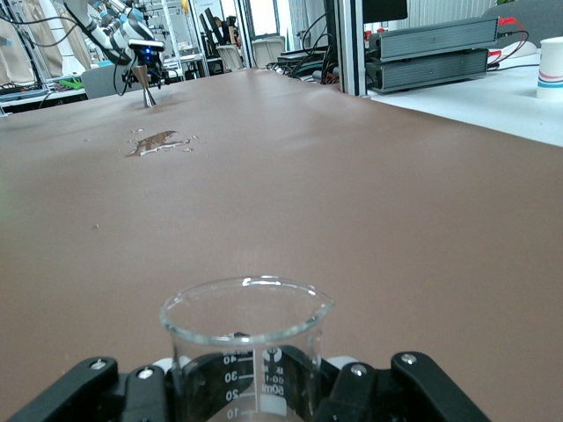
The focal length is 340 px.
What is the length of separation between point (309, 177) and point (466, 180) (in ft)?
0.511

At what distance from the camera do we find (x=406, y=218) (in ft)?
0.904

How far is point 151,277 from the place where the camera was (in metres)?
0.255

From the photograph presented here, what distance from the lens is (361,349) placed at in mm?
173

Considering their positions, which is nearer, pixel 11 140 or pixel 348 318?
pixel 348 318

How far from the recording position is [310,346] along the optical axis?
106 mm

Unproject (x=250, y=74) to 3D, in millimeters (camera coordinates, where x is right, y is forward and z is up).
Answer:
(-144, 1468, 598)

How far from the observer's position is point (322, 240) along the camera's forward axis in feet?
0.869

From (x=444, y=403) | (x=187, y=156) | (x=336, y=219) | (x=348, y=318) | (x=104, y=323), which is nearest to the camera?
(x=444, y=403)

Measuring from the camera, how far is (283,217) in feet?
1.000

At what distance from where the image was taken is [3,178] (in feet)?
1.838

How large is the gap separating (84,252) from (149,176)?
180mm

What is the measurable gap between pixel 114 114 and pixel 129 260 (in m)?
0.893

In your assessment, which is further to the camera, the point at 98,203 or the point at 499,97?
the point at 499,97

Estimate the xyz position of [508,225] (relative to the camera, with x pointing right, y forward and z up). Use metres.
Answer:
(0.165, 0.247, -0.010)

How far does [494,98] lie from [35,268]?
704 millimetres

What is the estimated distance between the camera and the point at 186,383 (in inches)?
4.02

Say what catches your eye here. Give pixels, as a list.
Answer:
- glass cup (249, 348)
